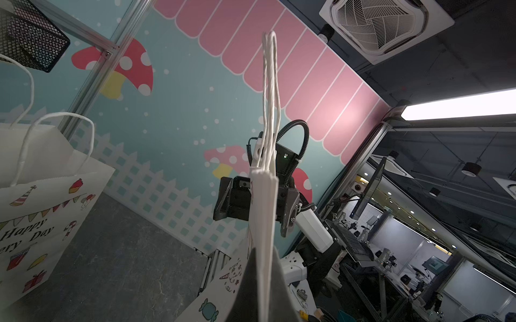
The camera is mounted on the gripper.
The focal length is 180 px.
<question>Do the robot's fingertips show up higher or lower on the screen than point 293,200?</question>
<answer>lower</answer>
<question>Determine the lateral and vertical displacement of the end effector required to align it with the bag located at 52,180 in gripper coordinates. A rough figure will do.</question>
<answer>left: 296 mm, down: 57 mm</answer>
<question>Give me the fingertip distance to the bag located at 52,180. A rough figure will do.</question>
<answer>about 338 mm</answer>
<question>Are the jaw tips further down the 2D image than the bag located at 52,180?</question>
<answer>yes</answer>
